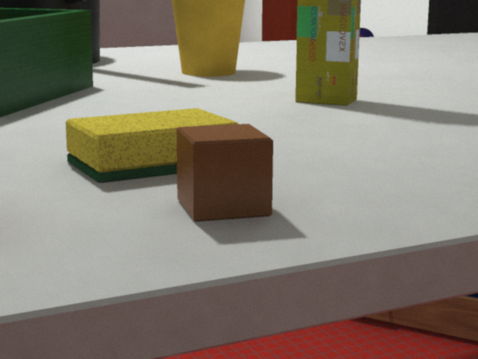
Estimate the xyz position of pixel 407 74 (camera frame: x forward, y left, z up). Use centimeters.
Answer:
(96.5, -18.9, 11.8)

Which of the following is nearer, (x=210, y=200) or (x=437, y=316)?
(x=210, y=200)

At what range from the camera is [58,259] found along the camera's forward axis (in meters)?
0.371

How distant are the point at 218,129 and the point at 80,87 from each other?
0.420m

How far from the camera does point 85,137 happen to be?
50.4cm

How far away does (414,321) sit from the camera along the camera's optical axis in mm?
1818

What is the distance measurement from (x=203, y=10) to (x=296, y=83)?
0.191 metres

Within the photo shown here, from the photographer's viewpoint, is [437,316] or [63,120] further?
[437,316]

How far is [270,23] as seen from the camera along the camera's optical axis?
3.693 meters

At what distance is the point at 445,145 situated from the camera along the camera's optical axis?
0.601 meters

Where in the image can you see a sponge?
(131, 143)

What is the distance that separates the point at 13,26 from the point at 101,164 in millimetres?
263

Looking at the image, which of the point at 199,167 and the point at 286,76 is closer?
the point at 199,167

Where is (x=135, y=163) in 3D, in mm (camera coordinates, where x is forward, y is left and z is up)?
(502, 60, 9)

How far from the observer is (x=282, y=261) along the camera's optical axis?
0.371 metres

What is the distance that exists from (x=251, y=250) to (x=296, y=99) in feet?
1.326

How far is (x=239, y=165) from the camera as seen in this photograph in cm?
42.2

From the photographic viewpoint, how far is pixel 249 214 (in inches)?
16.93
